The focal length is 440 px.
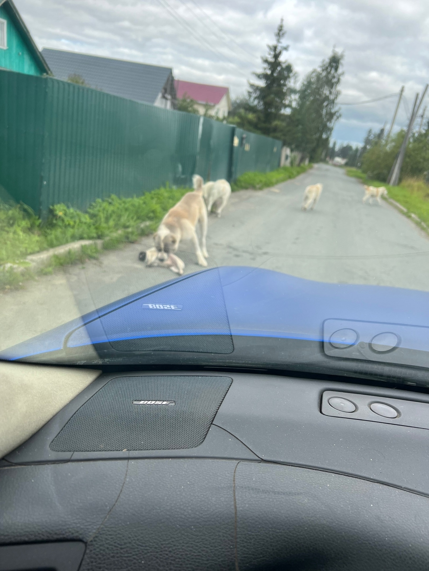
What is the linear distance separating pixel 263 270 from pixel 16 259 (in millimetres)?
3587

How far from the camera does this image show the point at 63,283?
5.61 m

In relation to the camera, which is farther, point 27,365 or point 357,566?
point 27,365

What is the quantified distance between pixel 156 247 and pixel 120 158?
3.59m

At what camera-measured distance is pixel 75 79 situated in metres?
12.0

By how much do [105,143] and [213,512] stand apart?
27.5ft

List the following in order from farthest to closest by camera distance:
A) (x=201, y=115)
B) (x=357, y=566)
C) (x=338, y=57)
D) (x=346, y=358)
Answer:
(x=201, y=115) > (x=338, y=57) > (x=346, y=358) > (x=357, y=566)

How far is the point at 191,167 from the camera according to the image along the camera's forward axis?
1376cm

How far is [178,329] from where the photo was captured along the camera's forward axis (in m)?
2.39

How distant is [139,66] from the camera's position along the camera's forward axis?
30.3 meters

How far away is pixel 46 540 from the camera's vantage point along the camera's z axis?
1.43 metres

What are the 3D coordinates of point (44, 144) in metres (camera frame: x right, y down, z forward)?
(-2.75, -2.28, 7.05)

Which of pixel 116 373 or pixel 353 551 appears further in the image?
pixel 116 373

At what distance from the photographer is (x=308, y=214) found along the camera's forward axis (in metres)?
11.0

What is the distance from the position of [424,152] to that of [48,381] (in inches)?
303

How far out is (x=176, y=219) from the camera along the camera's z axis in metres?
7.07

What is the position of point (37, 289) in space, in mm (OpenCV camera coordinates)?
(-2136, 46, 5277)

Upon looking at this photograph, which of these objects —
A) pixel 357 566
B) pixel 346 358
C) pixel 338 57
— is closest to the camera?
pixel 357 566

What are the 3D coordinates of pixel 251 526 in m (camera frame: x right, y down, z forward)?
(0.13, 0.82, 1.48)

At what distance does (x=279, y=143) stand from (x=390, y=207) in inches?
720

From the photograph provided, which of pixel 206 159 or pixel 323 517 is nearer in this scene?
pixel 323 517

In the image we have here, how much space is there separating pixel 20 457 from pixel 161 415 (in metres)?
0.56

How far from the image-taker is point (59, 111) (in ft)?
23.8
